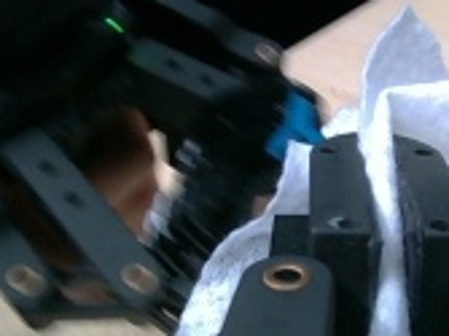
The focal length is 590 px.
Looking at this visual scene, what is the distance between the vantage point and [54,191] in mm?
133

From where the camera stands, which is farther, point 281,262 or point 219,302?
point 219,302

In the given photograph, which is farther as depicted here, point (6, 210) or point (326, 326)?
point (6, 210)

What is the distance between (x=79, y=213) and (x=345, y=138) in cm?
6.1

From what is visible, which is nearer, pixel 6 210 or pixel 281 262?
pixel 281 262

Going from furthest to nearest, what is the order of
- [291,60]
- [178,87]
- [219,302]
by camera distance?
[291,60]
[178,87]
[219,302]

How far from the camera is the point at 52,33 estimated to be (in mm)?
149

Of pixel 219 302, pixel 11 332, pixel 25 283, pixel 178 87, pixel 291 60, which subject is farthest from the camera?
pixel 291 60

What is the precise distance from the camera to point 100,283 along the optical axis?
12.6cm

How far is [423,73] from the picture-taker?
14.1 centimetres

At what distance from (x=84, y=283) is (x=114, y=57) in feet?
0.191

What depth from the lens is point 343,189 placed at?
0.083 meters

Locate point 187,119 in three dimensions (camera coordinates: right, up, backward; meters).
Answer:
(-0.009, 0.013, -0.160)

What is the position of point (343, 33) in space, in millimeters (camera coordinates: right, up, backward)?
(107, 122, -515)

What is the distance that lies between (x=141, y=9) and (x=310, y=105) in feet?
0.179

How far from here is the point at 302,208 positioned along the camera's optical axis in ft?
0.317

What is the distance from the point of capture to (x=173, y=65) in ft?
0.509

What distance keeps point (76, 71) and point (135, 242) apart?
0.156ft

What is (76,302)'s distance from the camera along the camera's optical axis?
0.127m

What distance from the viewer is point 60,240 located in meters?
0.137

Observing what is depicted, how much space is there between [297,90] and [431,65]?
36 millimetres

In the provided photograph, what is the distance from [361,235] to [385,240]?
0.013 m

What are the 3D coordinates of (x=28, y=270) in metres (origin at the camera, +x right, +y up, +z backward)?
(-0.039, -0.021, -0.127)
